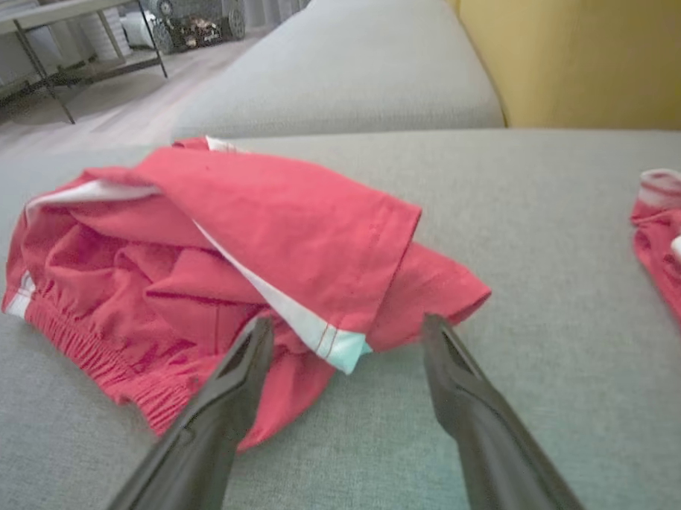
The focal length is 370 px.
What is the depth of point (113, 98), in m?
2.031
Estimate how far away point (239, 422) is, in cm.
8.2
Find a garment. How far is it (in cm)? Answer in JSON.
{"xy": [111, 243], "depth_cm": 20.7}
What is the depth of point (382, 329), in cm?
16.0
